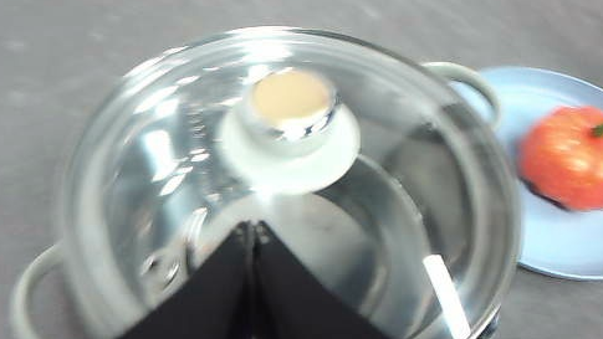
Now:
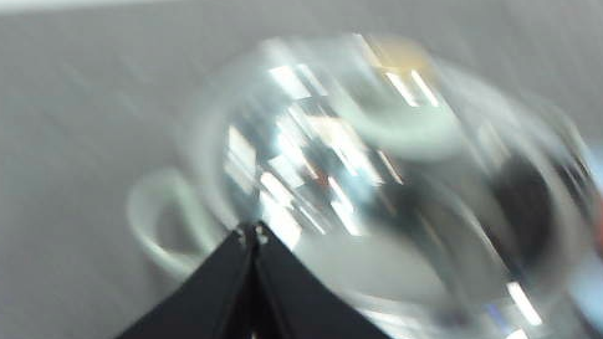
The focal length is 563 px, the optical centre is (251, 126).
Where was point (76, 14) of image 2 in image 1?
out of view
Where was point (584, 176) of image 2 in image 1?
[498, 150]
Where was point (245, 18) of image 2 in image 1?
out of view
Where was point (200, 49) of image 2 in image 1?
out of view
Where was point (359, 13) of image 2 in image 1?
out of view
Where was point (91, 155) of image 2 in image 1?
out of view
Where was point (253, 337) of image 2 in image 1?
on the gripper
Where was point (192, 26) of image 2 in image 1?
out of view
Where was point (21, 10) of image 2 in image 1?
out of view
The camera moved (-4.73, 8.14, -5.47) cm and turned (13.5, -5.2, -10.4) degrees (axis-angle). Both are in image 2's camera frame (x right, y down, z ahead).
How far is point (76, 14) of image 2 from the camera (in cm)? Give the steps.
Same point in image 1: out of view, so can't triangulate
Depth by eye ≈ 78.7 cm
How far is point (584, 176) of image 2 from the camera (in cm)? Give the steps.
Same point in image 1: (498, 150)
Lens distortion: small
Corrected for the turn = (498, 150) rotated by (-13.5, 5.2, 10.4) degrees = (554, 345)
Shift in y = 345 - 176 = 169 px
Pixels from centre = 345 - 126 = 219 px
Depth = (focal length × move down - pixels from centre × move ahead) / shift = (563 × 8.14 - 219 × (-5.47)) / 169 = (4582.82 - (-1197.93)) / 169 = 5780.75 / 169 = 34.2 cm
